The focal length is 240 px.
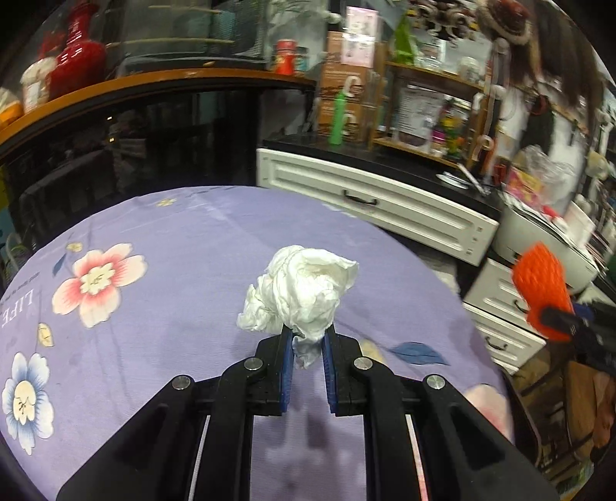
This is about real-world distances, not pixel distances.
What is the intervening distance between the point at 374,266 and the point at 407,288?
0.167 feet

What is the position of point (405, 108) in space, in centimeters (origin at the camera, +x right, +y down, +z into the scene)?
(33.0, -51.2, 64.1)

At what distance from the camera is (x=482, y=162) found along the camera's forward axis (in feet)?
2.119

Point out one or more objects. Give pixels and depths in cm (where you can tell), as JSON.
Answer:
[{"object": "purple flowered tablecloth", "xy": [173, 270], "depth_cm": 25.0}, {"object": "dark glass counter", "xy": [154, 116]}, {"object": "crumpled white tissue", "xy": [304, 293], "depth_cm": 9.9}, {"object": "net", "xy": [539, 285]}]

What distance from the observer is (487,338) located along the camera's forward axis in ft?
2.032

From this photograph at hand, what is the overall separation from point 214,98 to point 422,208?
1370 mm

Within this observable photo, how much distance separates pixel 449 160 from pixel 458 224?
256mm

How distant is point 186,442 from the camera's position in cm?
4.4

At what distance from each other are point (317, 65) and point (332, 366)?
111.5 cm

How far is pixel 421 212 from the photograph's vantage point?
0.578 metres

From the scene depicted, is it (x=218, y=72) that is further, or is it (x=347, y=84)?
(x=347, y=84)

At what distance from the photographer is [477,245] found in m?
0.525

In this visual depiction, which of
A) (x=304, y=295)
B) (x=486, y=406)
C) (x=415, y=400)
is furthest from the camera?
(x=486, y=406)

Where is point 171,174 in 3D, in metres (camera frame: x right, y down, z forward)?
(-0.851, -0.520, 1.219)

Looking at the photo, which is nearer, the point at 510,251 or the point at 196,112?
the point at 510,251

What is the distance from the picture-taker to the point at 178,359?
166 millimetres

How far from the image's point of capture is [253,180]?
1287mm

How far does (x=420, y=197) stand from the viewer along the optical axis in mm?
557
